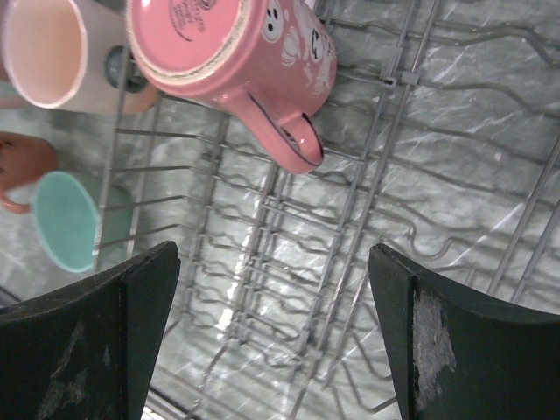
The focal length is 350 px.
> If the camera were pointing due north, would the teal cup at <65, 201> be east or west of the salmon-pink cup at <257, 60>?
west
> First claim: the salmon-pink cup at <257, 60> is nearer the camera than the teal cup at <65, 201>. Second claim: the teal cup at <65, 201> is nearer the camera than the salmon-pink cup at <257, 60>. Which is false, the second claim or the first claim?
the second claim
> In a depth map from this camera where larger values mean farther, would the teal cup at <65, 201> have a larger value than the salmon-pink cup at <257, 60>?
yes
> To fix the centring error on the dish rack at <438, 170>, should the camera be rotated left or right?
right
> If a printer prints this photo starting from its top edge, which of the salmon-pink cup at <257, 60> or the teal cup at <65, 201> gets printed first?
the salmon-pink cup
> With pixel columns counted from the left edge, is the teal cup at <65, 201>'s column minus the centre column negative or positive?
negative
